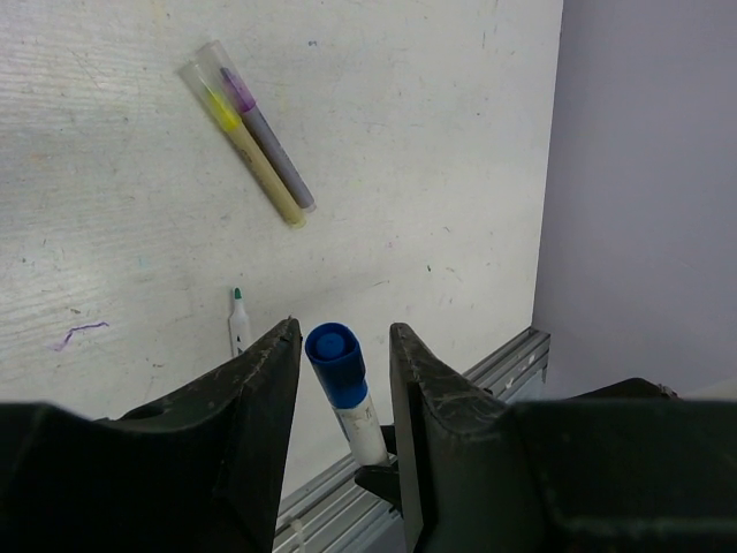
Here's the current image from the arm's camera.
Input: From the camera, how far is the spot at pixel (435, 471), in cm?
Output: 6.1 centimetres
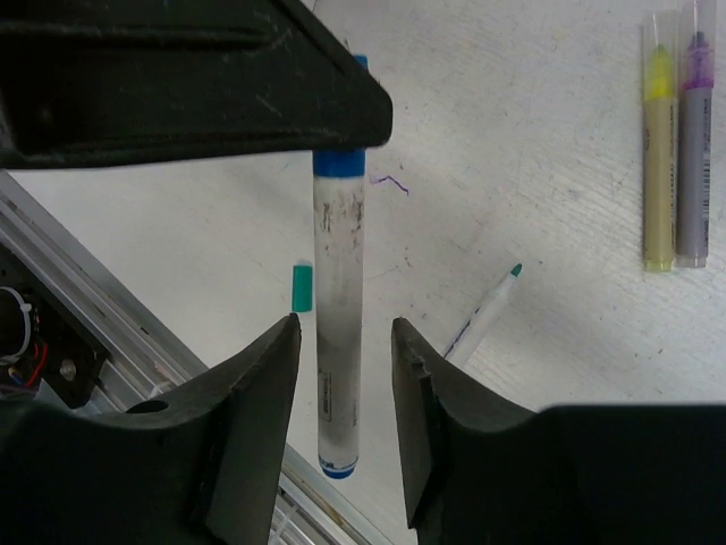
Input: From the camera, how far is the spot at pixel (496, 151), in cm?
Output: 24.3 centimetres
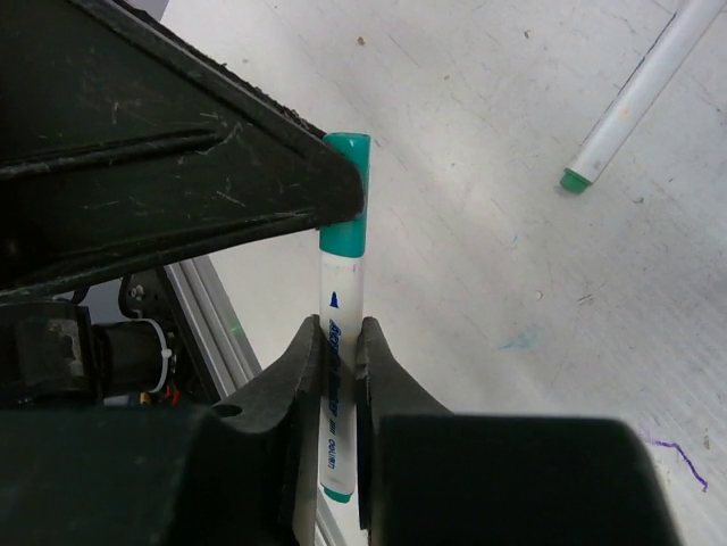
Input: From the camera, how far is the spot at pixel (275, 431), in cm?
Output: 6.4 centimetres
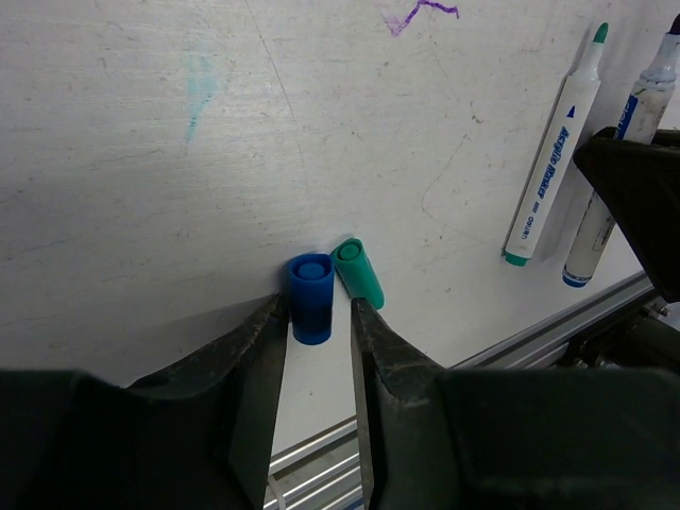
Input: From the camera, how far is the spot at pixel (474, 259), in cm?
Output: 20.9 centimetres
